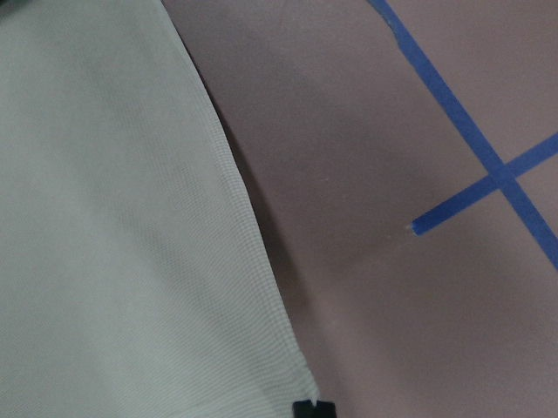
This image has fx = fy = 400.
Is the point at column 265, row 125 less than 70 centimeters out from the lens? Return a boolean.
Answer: true
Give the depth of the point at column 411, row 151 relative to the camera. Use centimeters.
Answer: 25
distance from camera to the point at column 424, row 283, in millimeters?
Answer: 245
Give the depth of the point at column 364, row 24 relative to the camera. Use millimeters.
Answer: 258
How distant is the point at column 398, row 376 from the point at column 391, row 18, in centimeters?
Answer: 22
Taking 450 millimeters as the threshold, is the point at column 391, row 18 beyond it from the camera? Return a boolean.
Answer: false
